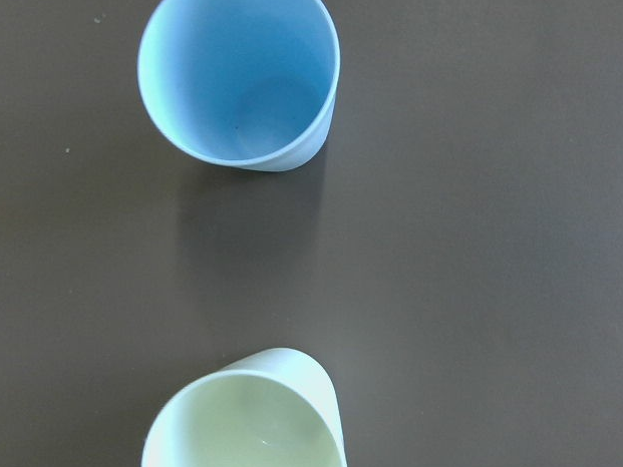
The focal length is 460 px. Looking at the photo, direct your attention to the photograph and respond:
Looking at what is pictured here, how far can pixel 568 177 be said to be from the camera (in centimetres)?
23.2

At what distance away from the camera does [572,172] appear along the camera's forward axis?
23.2 centimetres

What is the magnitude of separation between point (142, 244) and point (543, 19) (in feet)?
0.796

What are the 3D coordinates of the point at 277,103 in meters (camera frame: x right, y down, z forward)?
(-0.018, -0.070, 0.249)

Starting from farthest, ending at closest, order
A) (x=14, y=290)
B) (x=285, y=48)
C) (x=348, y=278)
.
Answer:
(x=14, y=290) → (x=348, y=278) → (x=285, y=48)

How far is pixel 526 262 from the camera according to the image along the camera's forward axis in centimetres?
23.4

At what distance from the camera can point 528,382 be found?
9.16 inches

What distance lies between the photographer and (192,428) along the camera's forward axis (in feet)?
0.651

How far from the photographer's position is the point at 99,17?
265mm

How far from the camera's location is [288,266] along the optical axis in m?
0.248

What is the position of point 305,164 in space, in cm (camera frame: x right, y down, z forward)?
(-0.3, -3.7, 24.8)

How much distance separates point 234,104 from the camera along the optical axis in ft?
0.819

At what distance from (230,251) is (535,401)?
0.174 m

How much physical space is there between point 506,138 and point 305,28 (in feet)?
0.380

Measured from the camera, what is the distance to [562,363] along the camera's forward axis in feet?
0.757

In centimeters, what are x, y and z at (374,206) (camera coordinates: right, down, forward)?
(3.3, -1.4, 24.4)

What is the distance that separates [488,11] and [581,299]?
0.154 meters

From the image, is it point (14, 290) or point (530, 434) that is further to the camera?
point (14, 290)

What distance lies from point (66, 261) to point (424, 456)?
0.728 ft

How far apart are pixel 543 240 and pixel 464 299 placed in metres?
0.049

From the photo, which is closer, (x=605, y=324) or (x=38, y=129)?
(x=605, y=324)

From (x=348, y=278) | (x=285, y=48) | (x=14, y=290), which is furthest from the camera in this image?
(x=14, y=290)
